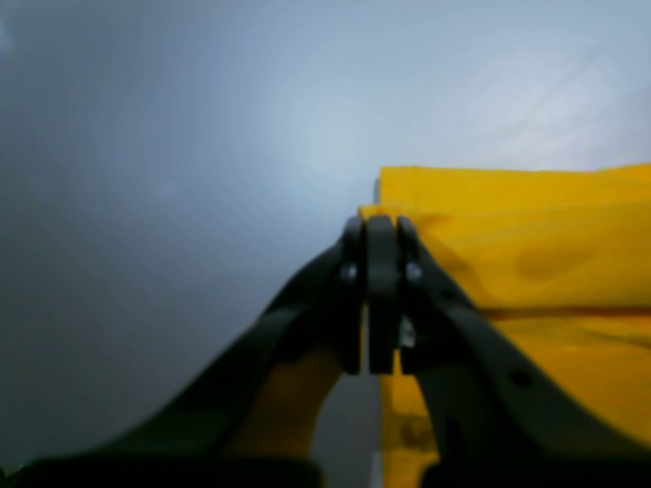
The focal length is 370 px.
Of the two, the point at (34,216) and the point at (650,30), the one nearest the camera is the point at (650,30).
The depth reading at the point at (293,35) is 0.252 m.
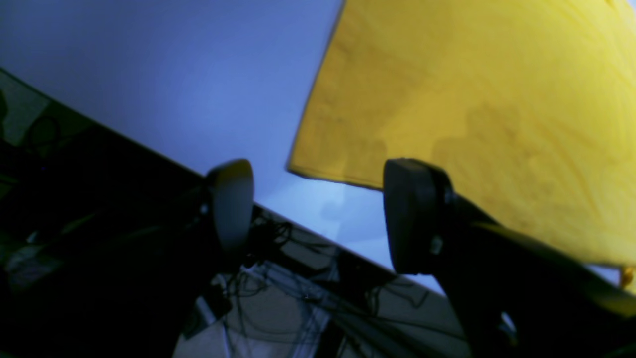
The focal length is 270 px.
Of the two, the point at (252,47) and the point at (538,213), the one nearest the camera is the point at (252,47).
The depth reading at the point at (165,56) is 0.180 m.
